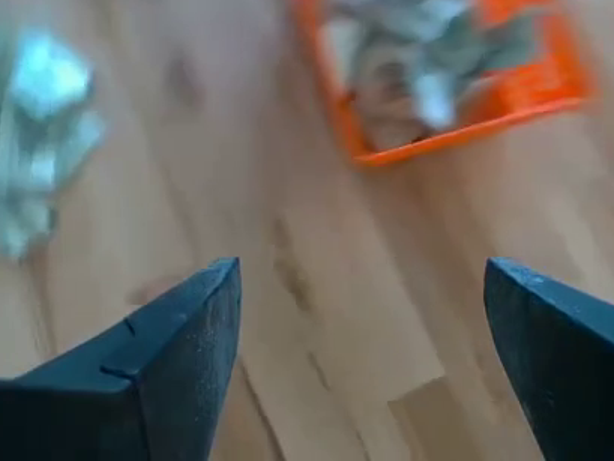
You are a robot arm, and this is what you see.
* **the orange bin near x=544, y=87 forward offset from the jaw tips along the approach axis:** 15.1 cm
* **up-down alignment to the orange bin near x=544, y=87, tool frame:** 1.9 cm up
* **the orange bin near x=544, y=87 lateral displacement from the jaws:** 10.0 cm to the right
